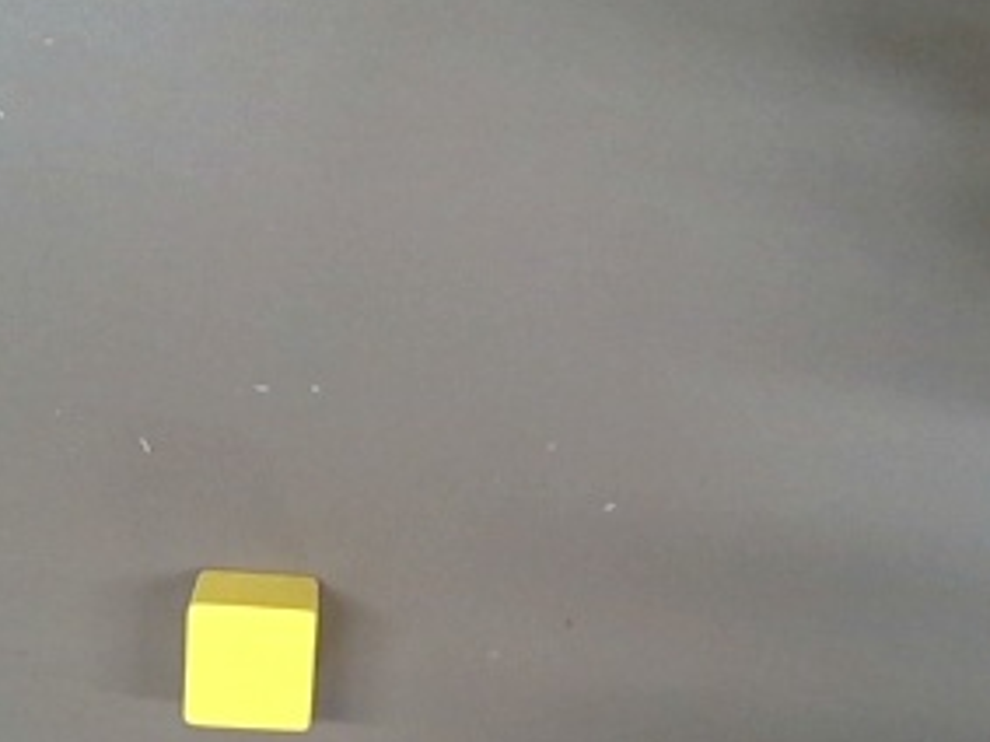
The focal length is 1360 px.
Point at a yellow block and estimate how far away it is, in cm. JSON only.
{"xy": [250, 621], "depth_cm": 52.5}
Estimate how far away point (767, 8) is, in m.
0.520
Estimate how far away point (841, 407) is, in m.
0.550
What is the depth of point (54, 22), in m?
0.525
